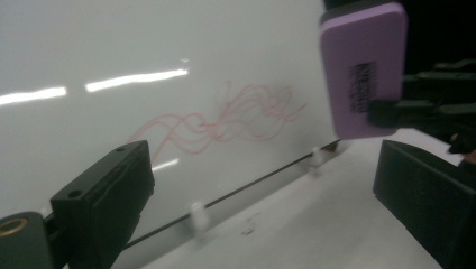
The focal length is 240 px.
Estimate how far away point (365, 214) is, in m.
0.269
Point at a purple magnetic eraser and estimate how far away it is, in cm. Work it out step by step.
Location: (364, 31)
Opposite edges: (325, 70), (402, 70)
Size in pixels = 402 − 325 = 77 px
Real size ≈ 5.0 cm
Depth = focal length × real size ÷ size in pixels = 240 × 5.0 ÷ 77 = 15.6 cm
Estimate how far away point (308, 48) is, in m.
0.318
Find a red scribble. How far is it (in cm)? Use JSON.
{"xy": [259, 104], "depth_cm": 25.9}
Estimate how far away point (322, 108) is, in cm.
32.3
